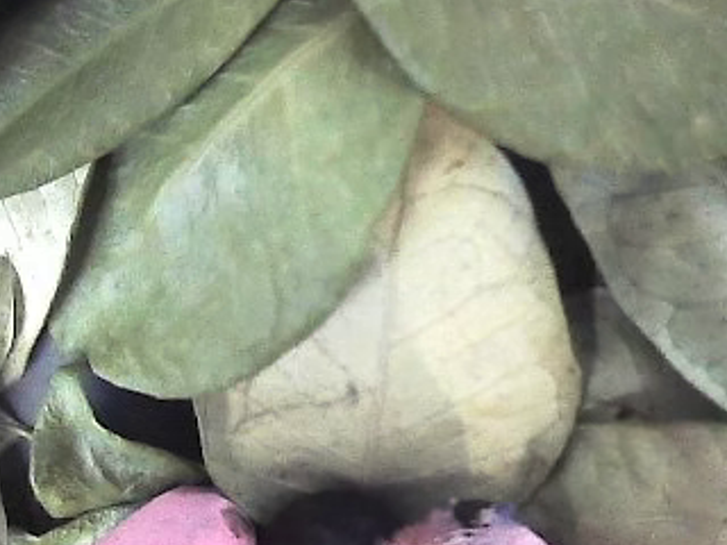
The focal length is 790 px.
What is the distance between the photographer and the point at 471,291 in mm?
100

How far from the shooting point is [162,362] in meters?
0.10

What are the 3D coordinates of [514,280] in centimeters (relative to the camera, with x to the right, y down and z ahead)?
(1.9, 0.1, 10.1)

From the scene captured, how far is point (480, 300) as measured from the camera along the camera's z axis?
0.10 m

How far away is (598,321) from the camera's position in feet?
0.35

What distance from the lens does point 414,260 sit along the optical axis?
3.96 inches

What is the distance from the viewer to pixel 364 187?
0.330ft

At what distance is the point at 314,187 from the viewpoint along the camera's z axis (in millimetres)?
100

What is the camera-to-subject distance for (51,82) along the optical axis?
105 millimetres
